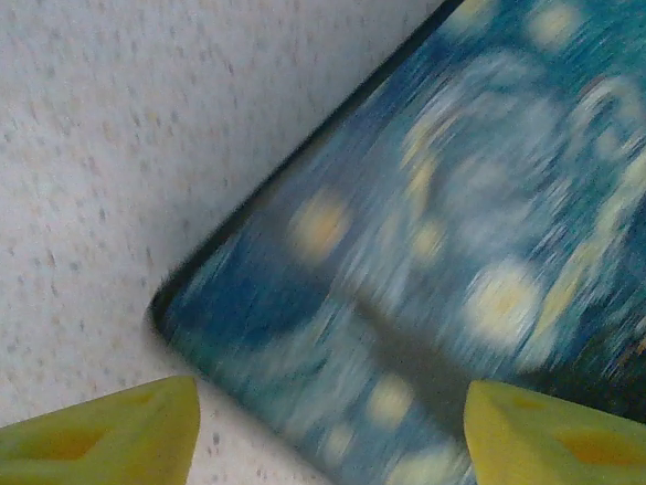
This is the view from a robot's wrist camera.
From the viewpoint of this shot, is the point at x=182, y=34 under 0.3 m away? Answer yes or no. Yes.
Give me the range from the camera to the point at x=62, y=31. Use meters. 0.186 m.
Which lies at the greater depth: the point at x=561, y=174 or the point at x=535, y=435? The point at x=561, y=174.
